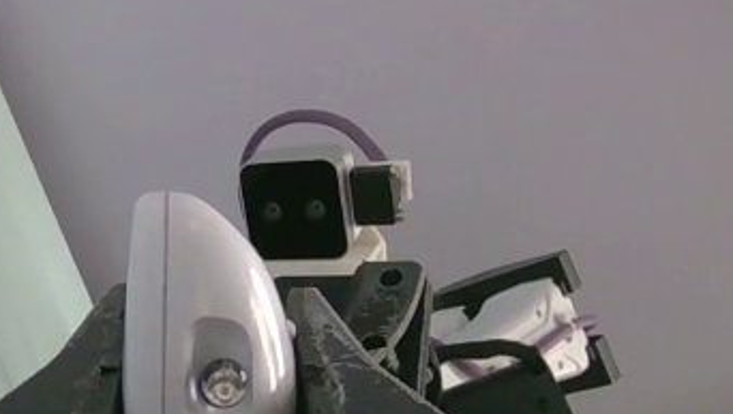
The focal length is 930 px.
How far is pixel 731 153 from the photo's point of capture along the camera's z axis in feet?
2.78

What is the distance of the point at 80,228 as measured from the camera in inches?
32.80

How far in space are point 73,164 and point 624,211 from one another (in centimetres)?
49.7

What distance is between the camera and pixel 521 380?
0.38 meters

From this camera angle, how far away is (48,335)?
0.67 meters

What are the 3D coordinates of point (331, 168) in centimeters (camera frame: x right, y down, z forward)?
(-1.5, -1.5, 35.7)

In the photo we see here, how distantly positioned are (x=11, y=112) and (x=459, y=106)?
41.2 cm

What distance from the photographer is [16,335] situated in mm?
612

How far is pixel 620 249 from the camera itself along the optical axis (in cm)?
85.1

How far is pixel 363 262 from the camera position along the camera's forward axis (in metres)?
0.33

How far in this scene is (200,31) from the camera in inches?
32.61

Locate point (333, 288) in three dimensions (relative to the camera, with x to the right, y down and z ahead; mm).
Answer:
(-13, 29, 334)

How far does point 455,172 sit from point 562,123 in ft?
0.33

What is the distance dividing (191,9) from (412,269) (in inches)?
22.44

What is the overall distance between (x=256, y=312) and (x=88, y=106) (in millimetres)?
771

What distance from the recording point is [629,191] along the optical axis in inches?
33.37

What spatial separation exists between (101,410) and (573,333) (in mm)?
542

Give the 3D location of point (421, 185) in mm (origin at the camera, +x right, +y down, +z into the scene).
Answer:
(45, -19, 841)
